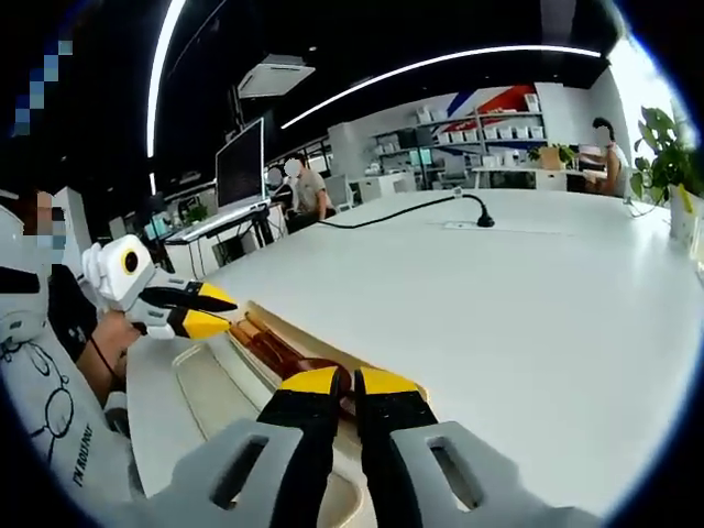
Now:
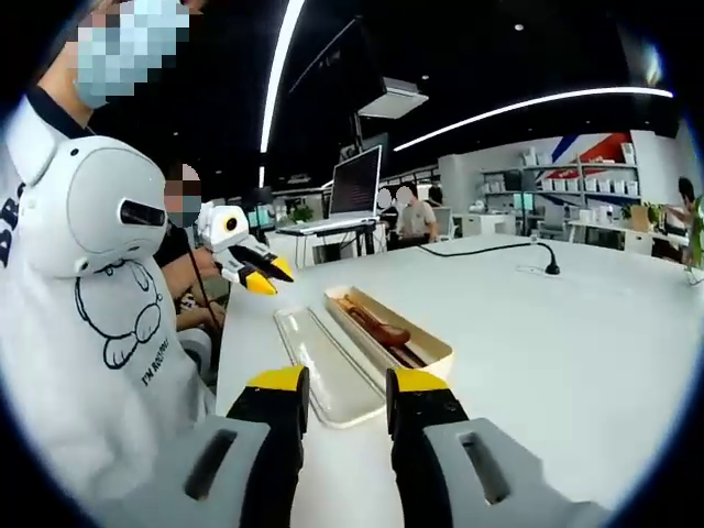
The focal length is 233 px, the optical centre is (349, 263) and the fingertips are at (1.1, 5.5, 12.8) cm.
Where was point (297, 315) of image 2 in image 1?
[194, 359]
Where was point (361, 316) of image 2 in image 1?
[270, 345]
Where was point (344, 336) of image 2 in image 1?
[251, 376]
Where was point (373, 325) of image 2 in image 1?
[290, 361]
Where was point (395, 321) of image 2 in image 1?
[309, 342]
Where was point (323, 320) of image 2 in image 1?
[223, 360]
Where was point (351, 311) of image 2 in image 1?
[255, 341]
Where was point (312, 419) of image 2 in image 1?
out of view
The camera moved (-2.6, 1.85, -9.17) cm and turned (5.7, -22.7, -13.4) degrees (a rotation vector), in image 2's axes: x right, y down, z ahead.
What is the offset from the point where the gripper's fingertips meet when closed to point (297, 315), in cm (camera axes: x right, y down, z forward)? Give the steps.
Match in image 1: (194, 359)
Lens distortion: too large to triangulate
Depth ≈ 33.9 cm
Right of the camera ≈ -7.8 cm
Down from the camera ≈ 7.8 cm
From the fingertips = (right, down, depth) - fingertips = (-7.8, 7.8, 33.9) - (1.1, 5.5, 12.8) = (-8.9, 2.3, 21.1) cm
Between the fingers? no
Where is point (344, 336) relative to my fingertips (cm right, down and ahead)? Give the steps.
Match in image 1: (251, 376)
Lens distortion: too large to triangulate
Depth ≈ 26.6 cm
Right of the camera ≈ -0.5 cm
Down from the camera ≈ 8.6 cm
From the fingertips = (right, down, depth) - fingertips = (-0.5, 8.6, 26.6) - (1.1, 5.5, 12.8) = (-1.6, 3.1, 13.8) cm
Between the fingers? no
